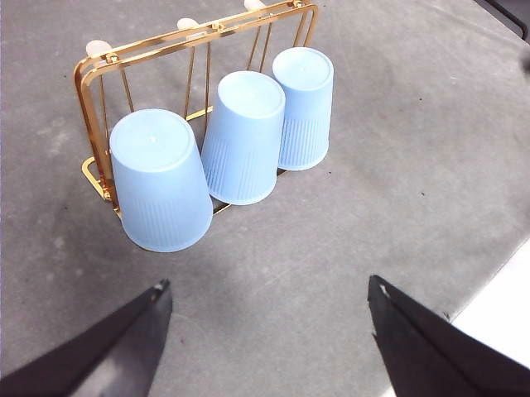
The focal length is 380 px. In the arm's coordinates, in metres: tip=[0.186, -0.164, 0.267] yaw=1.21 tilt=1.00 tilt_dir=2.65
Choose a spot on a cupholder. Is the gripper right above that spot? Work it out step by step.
Cupholder: at (93, 71)
Going straight down, the gripper lands: below the picture
Offset right in the picture ≈ -0.110 m
Offset up in the picture ≈ 0.171 m
Picture right, in the arm's axes = (cos(yaw), sin(yaw)) = (cos(1.21), sin(1.21)) = (0.353, 0.936)
Picture up, in the arm's axes = (-sin(yaw), cos(yaw)) = (-0.936, 0.353)
Move = offset right × picture right + offset up × picture up = -0.110 × (0.353, 0.936) + 0.171 × (-0.936, 0.353) = (-0.199, -0.043) m
Target = tip + move = (0.186, -0.164) + (-0.199, -0.043) = (-0.013, -0.207) m
Distance to move = √((-0.199)² + (-0.043)²) = 0.204 m
Lined up (within 0.02 m)? 0.204 ≥ 0.02, so no
